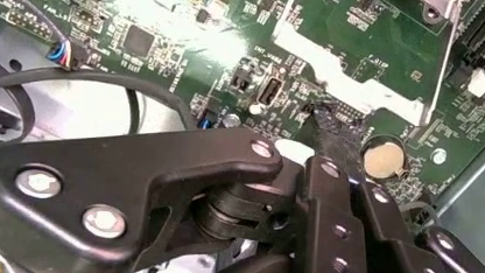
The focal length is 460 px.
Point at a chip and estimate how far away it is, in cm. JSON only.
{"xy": [136, 43], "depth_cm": 19.8}
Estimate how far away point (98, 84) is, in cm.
22.2
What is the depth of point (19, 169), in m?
0.070
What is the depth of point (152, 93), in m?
0.201
